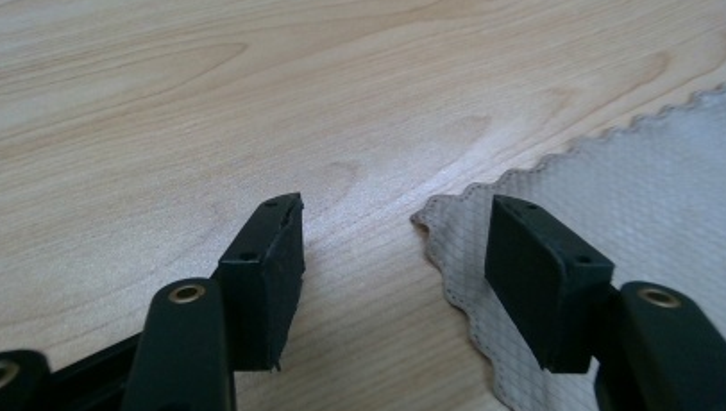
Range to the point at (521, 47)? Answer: The camera is 15.2 centimetres from the point at (521, 47).
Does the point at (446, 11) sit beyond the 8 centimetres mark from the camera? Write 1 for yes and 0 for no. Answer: 1
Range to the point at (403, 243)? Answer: 11.7 centimetres.
